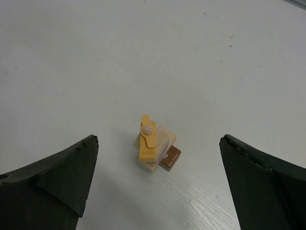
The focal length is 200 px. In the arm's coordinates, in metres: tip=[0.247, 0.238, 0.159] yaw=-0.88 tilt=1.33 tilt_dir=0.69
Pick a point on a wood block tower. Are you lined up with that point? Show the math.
Wood block tower: pixel (153, 146)
Spot straight below the gripper: (163, 177)
Error right in the picture ≈ -0.006 m
Error up in the picture ≈ 0.005 m
Picture right, in the arm's axes = (cos(yaw), sin(yaw)) = (cos(-0.88), sin(-0.88)) = (0.637, -0.771)
Picture up, in the arm's axes = (-sin(yaw), cos(yaw)) = (0.771, 0.637)
Move = error right × picture right + error up × picture up = -0.006 × (0.637, -0.771) + 0.005 × (0.771, 0.637) = (0.000, 0.008) m
New position = tip + move = (0.247, 0.238) + (0.000, 0.008) = (0.247, 0.246) m
Length of the move = √(0.000² + 0.008²) = 0.008 m
Lined up (within 0.02 m)? 0.008 < 0.02, so yes
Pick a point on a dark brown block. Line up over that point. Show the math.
Dark brown block: pixel (171, 157)
Spot straight below the gripper: (163, 177)
Error right in the picture ≈ 0.012 m
Error up in the picture ≈ 0.022 m
Picture right, in the arm's axes = (cos(yaw), sin(yaw)) = (cos(-0.88), sin(-0.88)) = (0.637, -0.771)
Picture up, in the arm's axes = (-sin(yaw), cos(yaw)) = (0.771, 0.637)
Move = error right × picture right + error up × picture up = 0.012 × (0.637, -0.771) + 0.022 × (0.771, 0.637) = (0.025, 0.005) m
New position = tip + move = (0.247, 0.238) + (0.025, 0.005) = (0.272, 0.243) m
Length of the move = √(0.025² + 0.005²) = 0.025 m
Lined up to begin with (within 0.02 m)? 0.025 ≥ 0.02, so no
